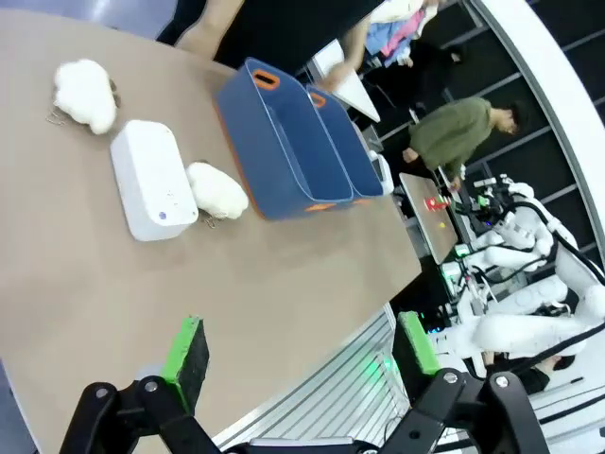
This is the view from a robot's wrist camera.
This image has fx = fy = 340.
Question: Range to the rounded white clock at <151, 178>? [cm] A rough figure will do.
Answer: 34

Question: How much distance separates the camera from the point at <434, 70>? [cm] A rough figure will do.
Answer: 244

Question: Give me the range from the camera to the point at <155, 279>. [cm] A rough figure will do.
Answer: 36

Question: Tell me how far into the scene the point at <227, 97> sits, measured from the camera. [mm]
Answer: 553

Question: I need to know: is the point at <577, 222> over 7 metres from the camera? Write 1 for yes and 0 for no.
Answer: 0

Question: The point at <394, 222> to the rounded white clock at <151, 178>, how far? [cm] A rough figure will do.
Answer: 88

